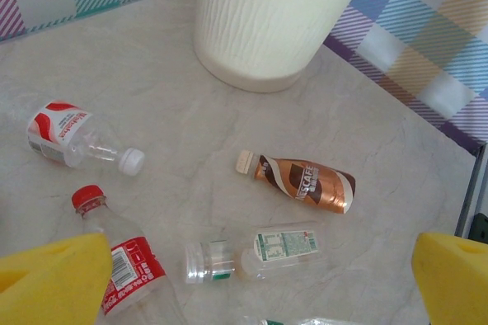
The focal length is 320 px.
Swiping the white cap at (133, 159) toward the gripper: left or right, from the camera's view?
right
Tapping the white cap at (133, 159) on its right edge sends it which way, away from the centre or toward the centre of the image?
away from the centre
